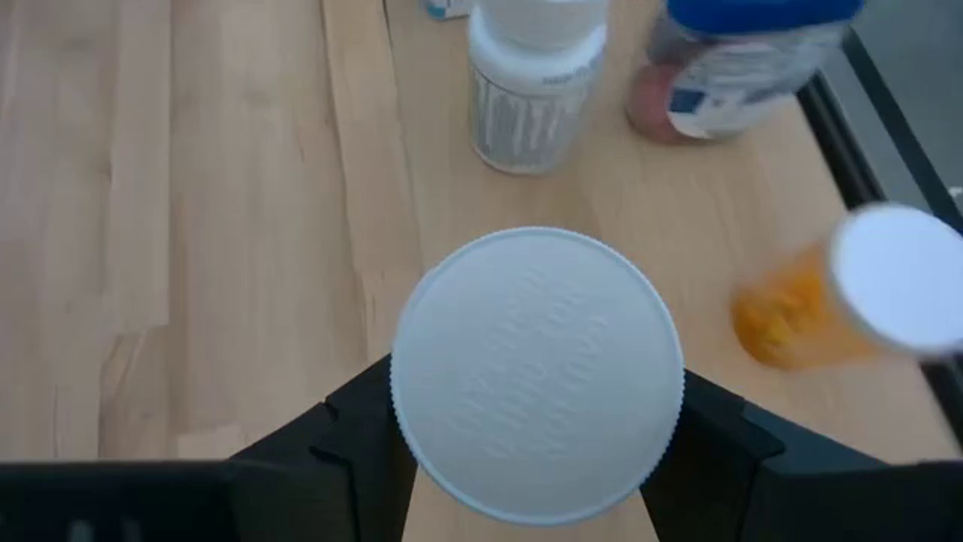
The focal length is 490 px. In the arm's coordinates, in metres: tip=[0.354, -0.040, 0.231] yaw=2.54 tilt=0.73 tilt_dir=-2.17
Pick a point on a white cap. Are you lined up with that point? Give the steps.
White cap: at (536, 362)
Where the gripper would land if it went straight down: (524, 357)
Error right in the image ~ -0.002 m
Error up in the image ~ -0.008 m
Image right, in the arm's axes = (cos(yaw), sin(yaw)) = (cos(2.54), sin(2.54)) = (-0.824, 0.566)
Image up, in the arm's axes = (-sin(yaw), cos(yaw)) = (-0.566, -0.824)
Move = error right * image right + error up * image up = -0.002 * (-0.824, 0.566) + (-0.008) * (-0.566, -0.824) = (0.006, 0.005) m
Goal = tip + move = (0.354, -0.040) + (0.006, 0.005) = (0.360, -0.035) m
Distance to move = sqrt(0.006**2 + 0.005**2) = 0.008 m
Lined up (within 0.02 m)? 0.008 < 0.02, so yes
